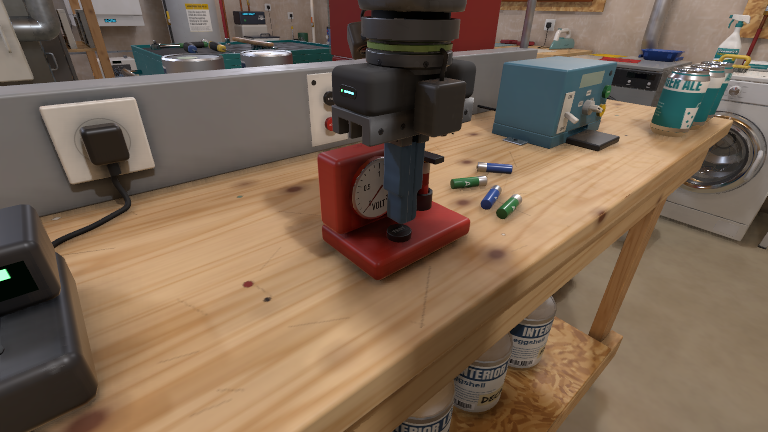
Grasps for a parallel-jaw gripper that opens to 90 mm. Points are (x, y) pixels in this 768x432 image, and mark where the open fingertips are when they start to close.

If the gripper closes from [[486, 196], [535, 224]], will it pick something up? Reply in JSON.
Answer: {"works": false, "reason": "blocked"}

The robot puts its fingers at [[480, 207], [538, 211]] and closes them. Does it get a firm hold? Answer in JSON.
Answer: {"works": false, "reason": "blocked"}

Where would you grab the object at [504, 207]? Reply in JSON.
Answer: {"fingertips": [[492, 220], [525, 199]]}

